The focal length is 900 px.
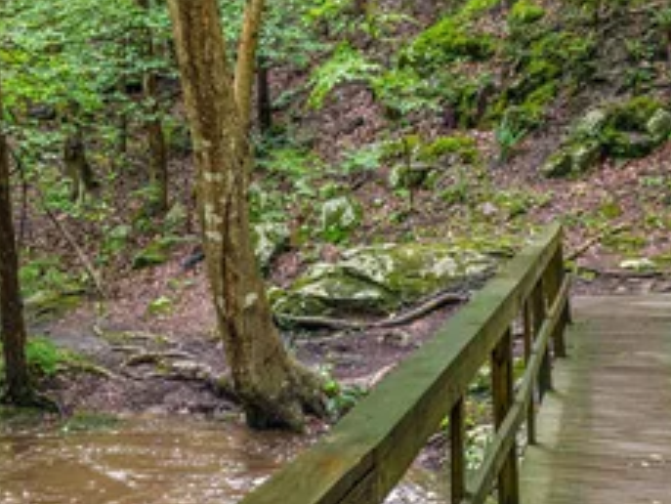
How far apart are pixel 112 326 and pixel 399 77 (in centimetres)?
548

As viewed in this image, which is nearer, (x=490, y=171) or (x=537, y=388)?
(x=537, y=388)

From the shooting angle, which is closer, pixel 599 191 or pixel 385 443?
pixel 385 443

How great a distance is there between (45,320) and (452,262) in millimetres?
6295

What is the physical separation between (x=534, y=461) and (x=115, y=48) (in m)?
11.4

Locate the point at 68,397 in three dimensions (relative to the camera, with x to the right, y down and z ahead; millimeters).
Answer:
(-2970, 1620, 9989)

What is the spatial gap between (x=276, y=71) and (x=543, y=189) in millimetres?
8376

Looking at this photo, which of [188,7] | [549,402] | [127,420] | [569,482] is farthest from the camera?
[127,420]

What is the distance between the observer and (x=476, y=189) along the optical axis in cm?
1329

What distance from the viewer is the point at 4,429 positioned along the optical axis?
9.21 m

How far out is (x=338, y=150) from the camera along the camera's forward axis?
624 inches

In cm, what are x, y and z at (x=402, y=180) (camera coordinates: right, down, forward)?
(103, -110, 1393)

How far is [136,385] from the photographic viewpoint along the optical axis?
10182mm

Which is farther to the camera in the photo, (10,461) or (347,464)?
(10,461)

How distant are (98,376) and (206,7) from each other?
15.7ft

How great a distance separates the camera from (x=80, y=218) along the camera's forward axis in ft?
54.5

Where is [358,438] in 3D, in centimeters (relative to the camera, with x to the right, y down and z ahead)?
(5, 44, 210)

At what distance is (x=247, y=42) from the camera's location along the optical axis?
883 centimetres

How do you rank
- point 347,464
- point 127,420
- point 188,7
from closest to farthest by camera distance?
point 347,464, point 188,7, point 127,420

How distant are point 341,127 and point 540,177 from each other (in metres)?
4.70

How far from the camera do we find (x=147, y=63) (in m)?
13.9

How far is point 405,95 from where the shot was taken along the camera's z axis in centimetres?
1511

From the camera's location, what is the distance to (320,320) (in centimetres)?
1090
